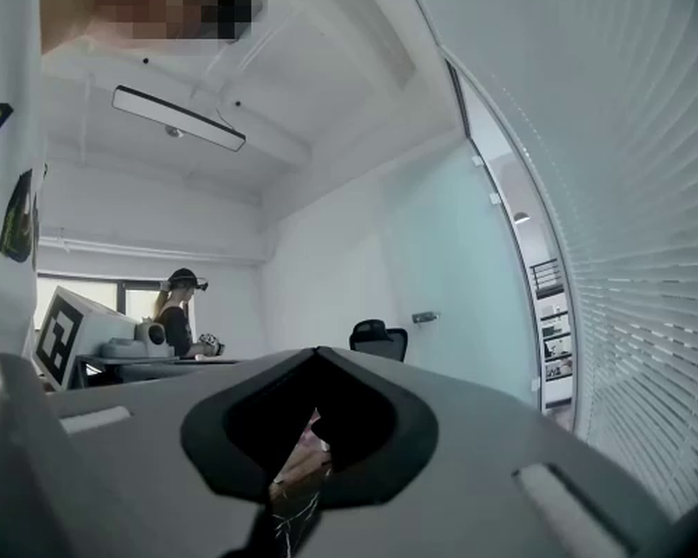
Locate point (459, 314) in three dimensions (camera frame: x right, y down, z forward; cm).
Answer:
(87.6, 29.5, 161.1)

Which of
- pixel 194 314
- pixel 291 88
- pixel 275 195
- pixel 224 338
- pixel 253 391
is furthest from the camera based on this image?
pixel 275 195

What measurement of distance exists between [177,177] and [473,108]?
3.417 meters

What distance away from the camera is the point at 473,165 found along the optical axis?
4.794 feet

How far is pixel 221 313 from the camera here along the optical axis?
2.680 m

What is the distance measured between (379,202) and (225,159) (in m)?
2.153

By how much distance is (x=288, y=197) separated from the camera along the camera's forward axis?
277.1 centimetres

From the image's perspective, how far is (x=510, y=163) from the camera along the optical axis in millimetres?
1679

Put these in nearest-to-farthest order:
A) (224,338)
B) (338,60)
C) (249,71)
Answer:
(249,71)
(338,60)
(224,338)

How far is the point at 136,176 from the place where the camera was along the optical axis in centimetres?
160.8

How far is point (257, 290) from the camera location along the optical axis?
320.8 cm

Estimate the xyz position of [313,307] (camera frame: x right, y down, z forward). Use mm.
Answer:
(-418, 346, 2483)

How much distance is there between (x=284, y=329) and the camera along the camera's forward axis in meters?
2.813

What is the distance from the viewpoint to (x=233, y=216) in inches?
109.72

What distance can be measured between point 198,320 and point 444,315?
2.882 meters

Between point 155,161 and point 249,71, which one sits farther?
point 155,161

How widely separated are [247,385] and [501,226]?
184.1cm

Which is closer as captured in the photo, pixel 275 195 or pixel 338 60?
pixel 338 60

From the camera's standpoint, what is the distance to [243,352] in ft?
9.262

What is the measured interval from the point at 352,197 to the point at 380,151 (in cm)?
58.1

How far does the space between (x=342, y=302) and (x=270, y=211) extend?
1.911 meters

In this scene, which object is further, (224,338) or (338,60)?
(224,338)

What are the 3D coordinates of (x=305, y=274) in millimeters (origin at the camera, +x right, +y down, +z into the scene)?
(-544, -55, 2568)
